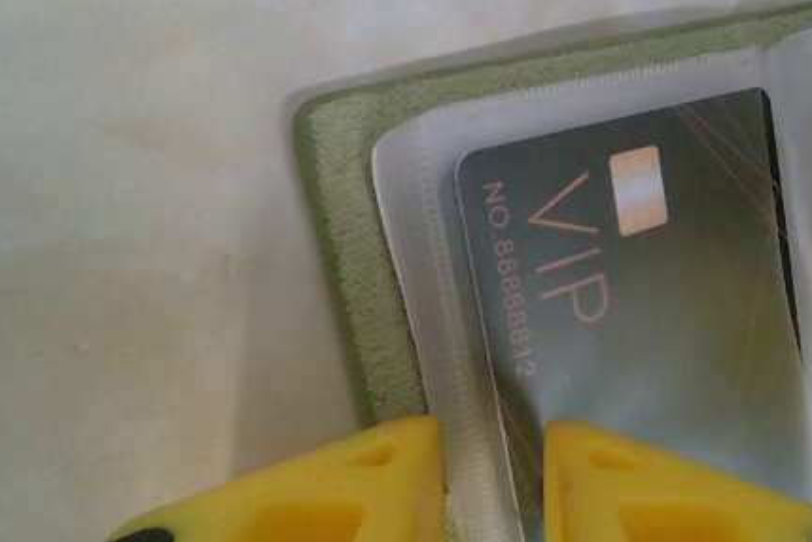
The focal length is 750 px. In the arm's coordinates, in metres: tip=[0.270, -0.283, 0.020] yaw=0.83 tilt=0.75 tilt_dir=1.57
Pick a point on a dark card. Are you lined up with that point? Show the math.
Dark card: pixel (631, 239)
Spot straight below the gripper: (491, 456)
Error right in the image ≈ 0.018 m
Error up in the image ≈ 0.027 m
Image right, in the arm's axes = (cos(yaw), sin(yaw)) = (cos(0.83), sin(0.83)) = (0.675, 0.738)
Image up, in the arm's axes = (-sin(yaw), cos(yaw)) = (-0.738, 0.675)
Move = error right × image right + error up × image up = 0.018 × (0.675, 0.738) + 0.027 × (-0.738, 0.675) = (-0.008, 0.032) m
New position = tip + move = (0.270, -0.283) + (-0.008, 0.032) = (0.262, -0.251) m
Length of the move = √((-0.008)² + 0.032²) = 0.033 m
Lined up (within 0.02 m)? 0.033 ≥ 0.02, so no
